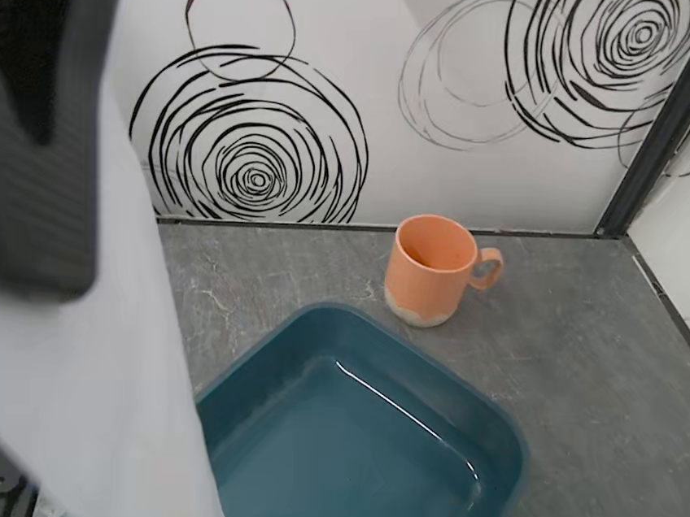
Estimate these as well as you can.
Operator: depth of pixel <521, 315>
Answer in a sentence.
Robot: It's about 0.667 metres away.
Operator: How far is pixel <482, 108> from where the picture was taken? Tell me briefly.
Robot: Roughly 0.727 metres from the viewpoint.
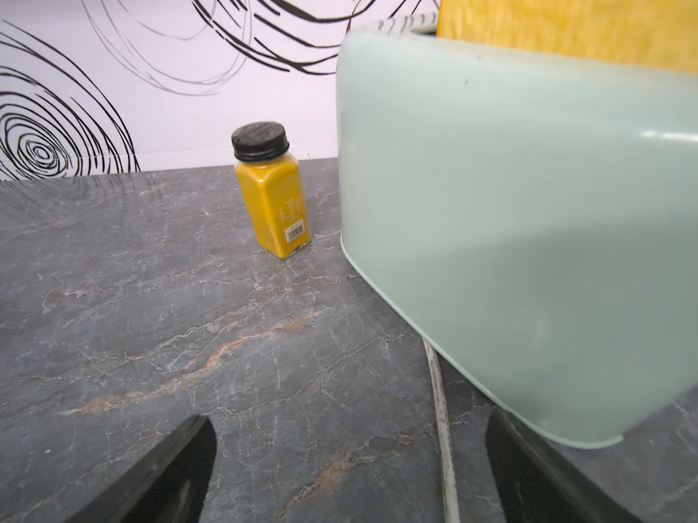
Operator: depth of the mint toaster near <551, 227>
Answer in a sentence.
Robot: It's about 0.104 metres away.
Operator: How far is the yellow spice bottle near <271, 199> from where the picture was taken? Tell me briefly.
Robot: Roughly 0.242 metres from the viewpoint.
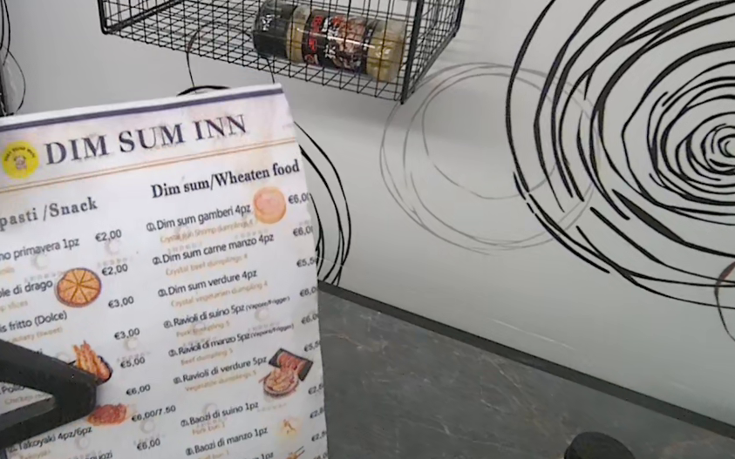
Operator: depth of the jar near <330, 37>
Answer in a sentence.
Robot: It's about 0.410 metres away.
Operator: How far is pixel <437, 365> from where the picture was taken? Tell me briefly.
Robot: Roughly 0.639 metres from the viewpoint.
